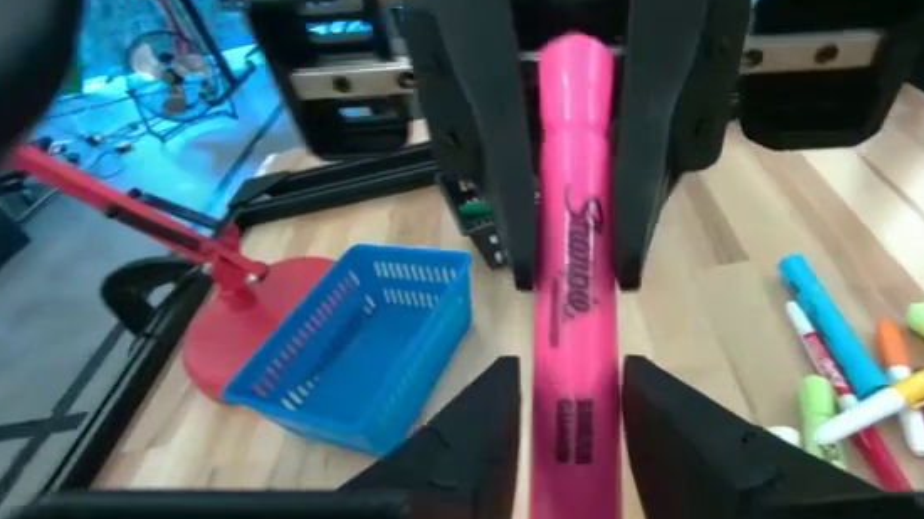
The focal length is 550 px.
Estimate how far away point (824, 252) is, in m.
0.39
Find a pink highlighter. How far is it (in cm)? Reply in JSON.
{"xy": [575, 509], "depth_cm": 9.6}
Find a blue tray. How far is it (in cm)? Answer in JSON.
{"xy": [340, 377], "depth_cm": 39.9}
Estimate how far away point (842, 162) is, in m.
0.46
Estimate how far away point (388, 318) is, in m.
0.44
